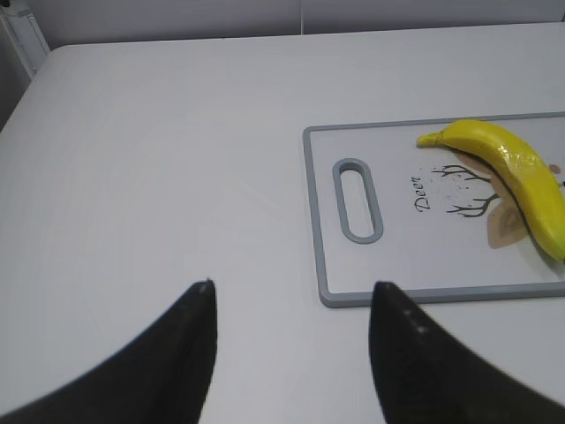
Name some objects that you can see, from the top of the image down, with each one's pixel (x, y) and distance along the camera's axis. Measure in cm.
1. yellow banana: [536, 190]; 39.8 cm
2. white cutting board: [447, 224]; 41.5 cm

